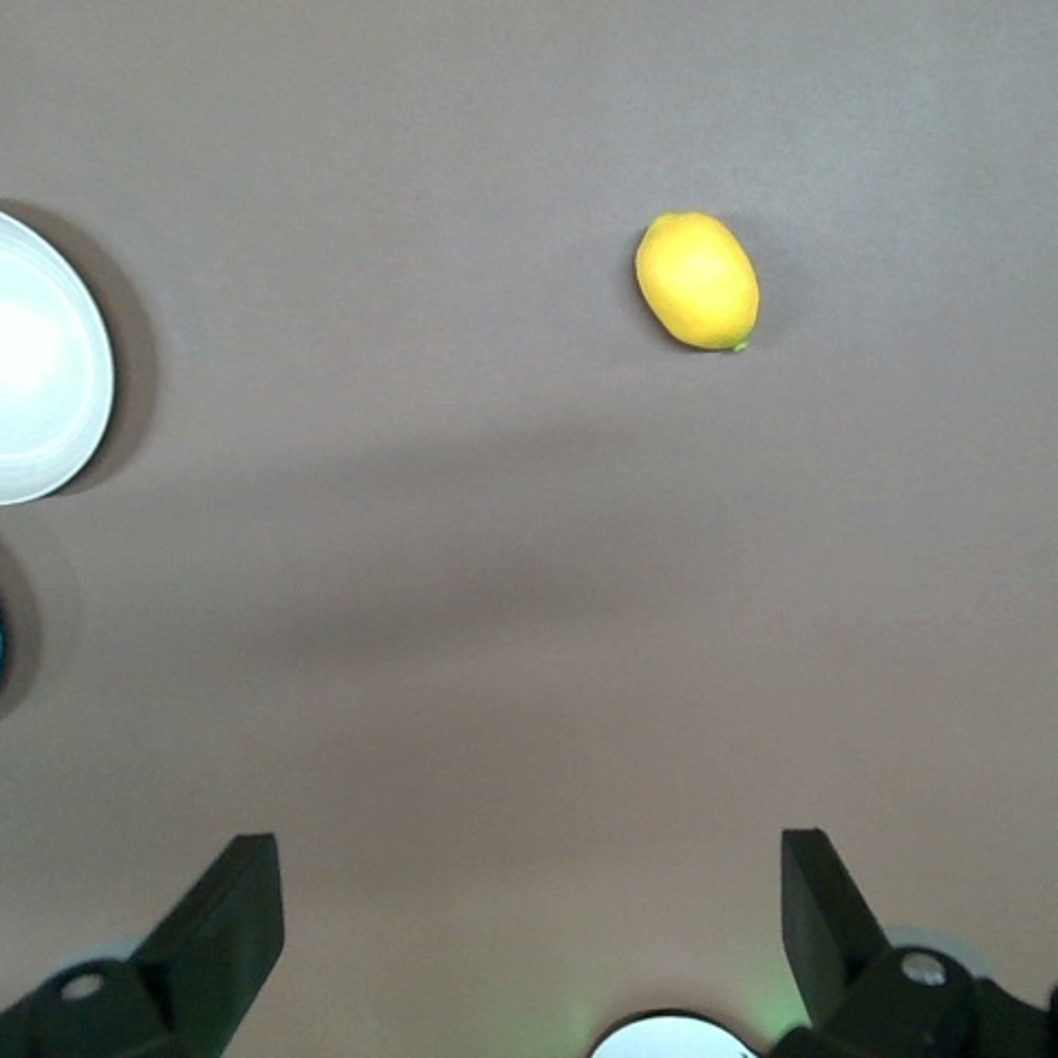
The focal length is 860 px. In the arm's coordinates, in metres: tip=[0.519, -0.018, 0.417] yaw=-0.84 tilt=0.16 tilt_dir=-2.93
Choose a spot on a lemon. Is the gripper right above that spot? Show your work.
Lemon: pixel (699, 285)
Going straight down, the gripper lands at: (616, 463)
Gap right in the picture ≈ 0.051 m
Gap up in the picture ≈ 0.112 m
Picture right, in the arm's axes = (cos(yaw), sin(yaw)) = (cos(-0.84), sin(-0.84)) = (0.667, -0.745)
Picture up, in the arm's axes = (-sin(yaw), cos(yaw)) = (0.745, 0.667)
Move = gap right × picture right + gap up × picture up = 0.051 × (0.667, -0.745) + 0.112 × (0.745, 0.667) = (0.117, 0.037) m
Goal = tip + move = (0.519, -0.018) + (0.117, 0.037) = (0.636, 0.019) m
Length of the move = √(0.117² + 0.037²) = 0.123 m
Lined up (within 0.02 m)? 0.123 ≥ 0.02, so no
